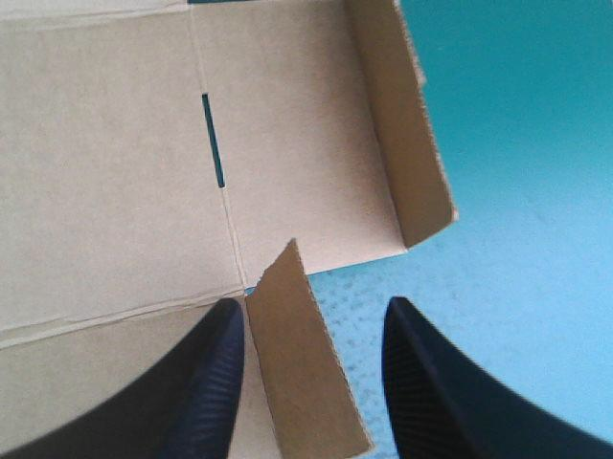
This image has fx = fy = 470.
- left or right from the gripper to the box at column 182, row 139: left
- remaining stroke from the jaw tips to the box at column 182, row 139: 17.1 centimetres
